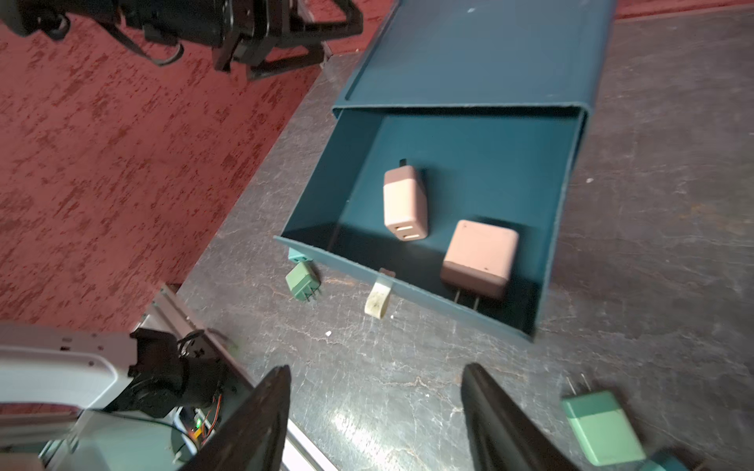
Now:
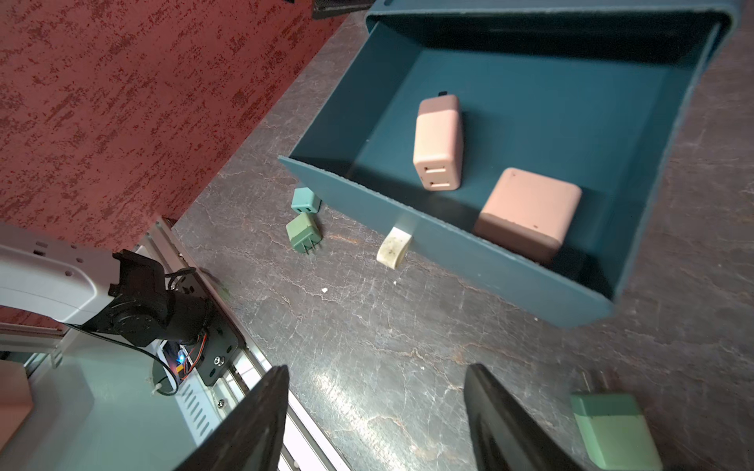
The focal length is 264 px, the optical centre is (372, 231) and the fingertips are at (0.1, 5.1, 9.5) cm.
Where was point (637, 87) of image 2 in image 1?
[553, 137]
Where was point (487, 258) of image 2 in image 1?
[445, 307]
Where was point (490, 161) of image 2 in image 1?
[450, 210]
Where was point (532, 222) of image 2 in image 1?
[483, 265]
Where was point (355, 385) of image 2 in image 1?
[368, 422]
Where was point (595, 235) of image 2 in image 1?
[537, 263]
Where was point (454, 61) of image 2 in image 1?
[411, 125]
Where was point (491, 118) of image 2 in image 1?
[447, 173]
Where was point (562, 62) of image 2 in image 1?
[497, 120]
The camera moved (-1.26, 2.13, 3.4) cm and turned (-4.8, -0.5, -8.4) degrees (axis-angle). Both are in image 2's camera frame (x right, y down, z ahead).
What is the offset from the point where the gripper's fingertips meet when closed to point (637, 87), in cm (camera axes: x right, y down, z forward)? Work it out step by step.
Match in image 1: (553, 137)
Lens distortion: small
With the camera's turn undone = (553, 137) rotated by (4.8, 0.5, 8.4) degrees = (576, 140)
Parallax in x = 576 - 637 = -61 px
Pixels from centre = 576 - 372 = 204 px
Depth = (focal length × move right - pixels from centre × move ahead) / parallax = (264 × (-1.26) - 204 × 3.4) / (-61) = (-332.64 - 693.6) / (-61) = -1026.24 / (-61) = 16.8 cm
Right of the camera ≈ 16.9 cm
Down from the camera ≈ -8.5 cm
Offset = (right, down, depth) - fingertips = (16.9, -8.5, 16.8) - (0.1, 5.1, 9.5) = (16.8, -13.6, 7.3) cm
Would the fingertips close on that exact spot? no
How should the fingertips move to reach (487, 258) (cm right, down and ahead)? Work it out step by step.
Match in image 1: (445, 307)
Lens distortion: small
With the camera's turn undone = (445, 307) rotated by (4.8, 0.5, 8.4) degrees = (436, 294)
Parallax in x = 436 - 487 = -51 px
Pixels from centre = 436 - 372 = 64 px
Depth = (focal length × move right - pixels from centre × move ahead) / parallax = (264 × (-1.26) - 64 × 3.4) / (-51) = (-332.64 - 217.6) / (-51) = -550.24 / (-51) = 10.8 cm
Right of the camera = (x - centre x) × depth / focal length = (487 - 372) × 10.8 / 264 = 4.7 cm
Down from the camera = (y - centre y) × depth / focal length = (258 - 231) × 10.8 / 264 = 1.1 cm
Offset = (right, down, depth) - fingertips = (4.7, 1.1, 10.8) - (0.1, 5.1, 9.5) = (4.6, -4.0, 1.3) cm
Would the fingertips close on that exact spot? no
